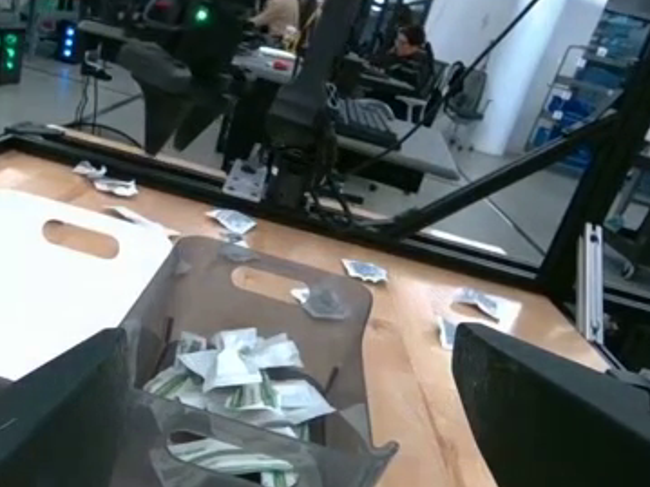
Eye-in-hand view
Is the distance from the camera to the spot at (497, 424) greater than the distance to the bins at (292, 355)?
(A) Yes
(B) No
B
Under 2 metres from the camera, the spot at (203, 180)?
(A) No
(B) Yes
B
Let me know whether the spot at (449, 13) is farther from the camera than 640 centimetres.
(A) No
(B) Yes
A
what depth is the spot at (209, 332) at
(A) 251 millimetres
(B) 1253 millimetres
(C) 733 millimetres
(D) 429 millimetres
D
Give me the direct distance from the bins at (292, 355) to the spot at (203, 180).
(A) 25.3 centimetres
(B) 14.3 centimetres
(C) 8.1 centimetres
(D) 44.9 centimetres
D
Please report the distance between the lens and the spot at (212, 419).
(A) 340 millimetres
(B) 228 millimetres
B
